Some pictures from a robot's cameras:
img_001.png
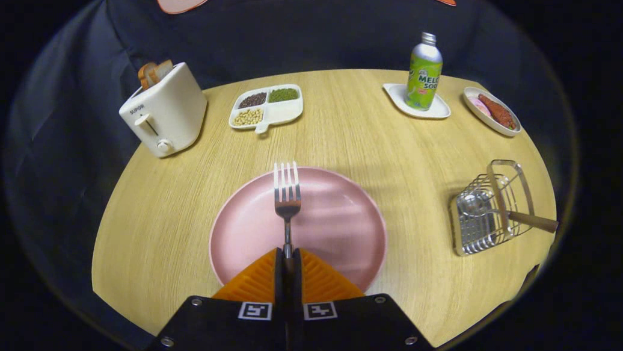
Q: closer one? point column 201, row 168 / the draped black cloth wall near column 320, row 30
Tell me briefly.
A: Going with point column 201, row 168.
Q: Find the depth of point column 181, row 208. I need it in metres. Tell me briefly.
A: 0.275 m.
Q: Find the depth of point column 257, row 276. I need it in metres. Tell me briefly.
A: 0.098 m, roughly.
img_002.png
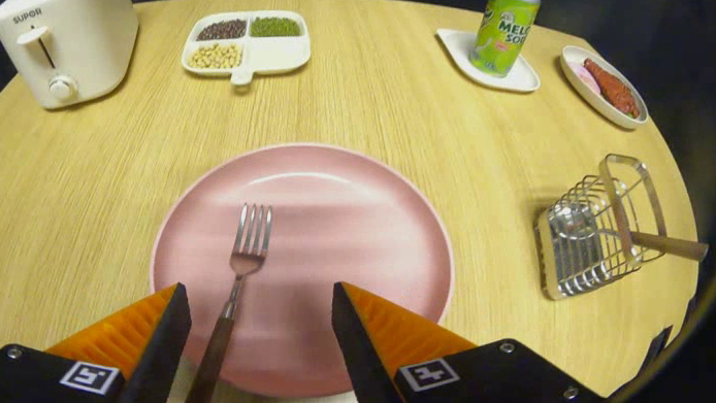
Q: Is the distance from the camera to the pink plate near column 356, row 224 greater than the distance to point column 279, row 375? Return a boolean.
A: True
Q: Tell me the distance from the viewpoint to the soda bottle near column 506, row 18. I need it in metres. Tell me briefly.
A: Estimated at 0.320 m.
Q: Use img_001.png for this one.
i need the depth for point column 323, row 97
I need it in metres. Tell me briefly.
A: Roughly 0.418 m.
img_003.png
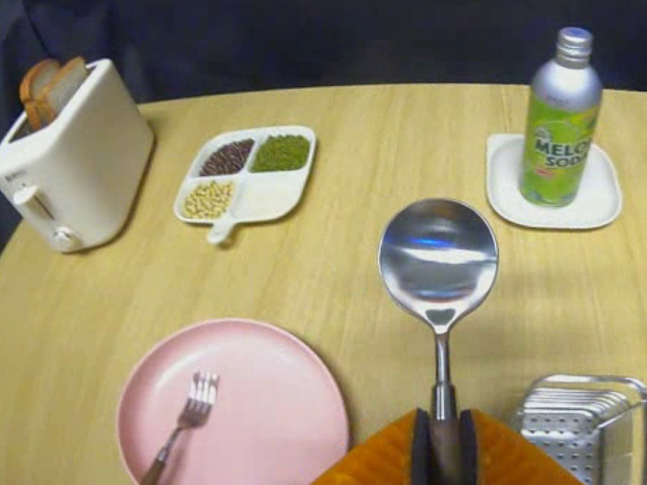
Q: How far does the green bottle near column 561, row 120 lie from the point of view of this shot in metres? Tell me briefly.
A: Maybe 0.309 m.
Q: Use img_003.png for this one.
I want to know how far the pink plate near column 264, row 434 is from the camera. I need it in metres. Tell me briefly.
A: About 0.338 m from the camera.
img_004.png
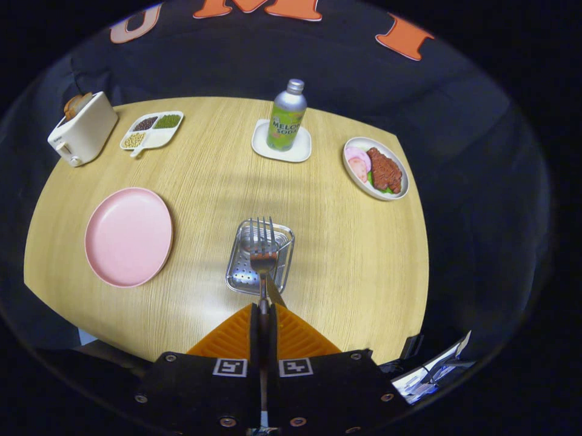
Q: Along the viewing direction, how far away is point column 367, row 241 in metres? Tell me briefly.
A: I'd estimate 0.380 m.
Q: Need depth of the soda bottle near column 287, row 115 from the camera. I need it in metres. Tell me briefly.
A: That's 0.306 m.
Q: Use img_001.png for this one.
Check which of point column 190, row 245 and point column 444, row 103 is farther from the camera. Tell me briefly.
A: It's point column 444, row 103.
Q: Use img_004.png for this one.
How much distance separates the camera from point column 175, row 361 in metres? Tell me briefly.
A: The camera is 0.050 m from point column 175, row 361.
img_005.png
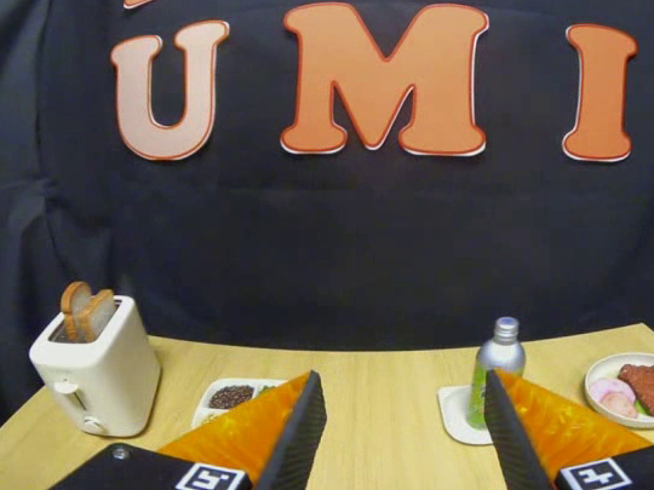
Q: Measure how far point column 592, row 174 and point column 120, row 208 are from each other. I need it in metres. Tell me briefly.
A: Around 0.996 m, point to point.
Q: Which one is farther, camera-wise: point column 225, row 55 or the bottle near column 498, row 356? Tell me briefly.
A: Point column 225, row 55 is further away.
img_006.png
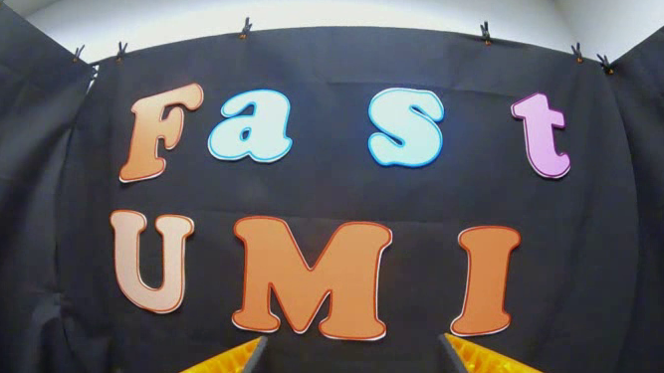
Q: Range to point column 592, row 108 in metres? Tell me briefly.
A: Somewhere near 0.748 m.
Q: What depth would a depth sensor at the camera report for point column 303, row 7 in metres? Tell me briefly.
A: Approximately 1.911 m.
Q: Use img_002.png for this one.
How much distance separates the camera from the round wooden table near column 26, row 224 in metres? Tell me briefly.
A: Roughly 0.203 m.
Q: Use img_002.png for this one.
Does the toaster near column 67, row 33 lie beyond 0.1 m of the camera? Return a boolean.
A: True
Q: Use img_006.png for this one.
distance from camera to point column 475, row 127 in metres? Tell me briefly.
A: Point column 475, row 127 sits about 0.734 m away.
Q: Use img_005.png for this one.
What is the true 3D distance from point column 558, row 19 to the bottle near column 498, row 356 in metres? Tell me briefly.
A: About 0.630 m apart.
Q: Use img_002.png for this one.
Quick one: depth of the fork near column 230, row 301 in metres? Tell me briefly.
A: Its depth is about 0.201 m.
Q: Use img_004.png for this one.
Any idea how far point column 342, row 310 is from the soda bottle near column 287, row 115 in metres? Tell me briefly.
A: ~0.411 m
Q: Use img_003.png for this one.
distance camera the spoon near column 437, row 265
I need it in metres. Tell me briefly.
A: The depth is 0.150 m.
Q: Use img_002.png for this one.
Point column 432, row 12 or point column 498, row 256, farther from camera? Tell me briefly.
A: I'd go with point column 432, row 12.
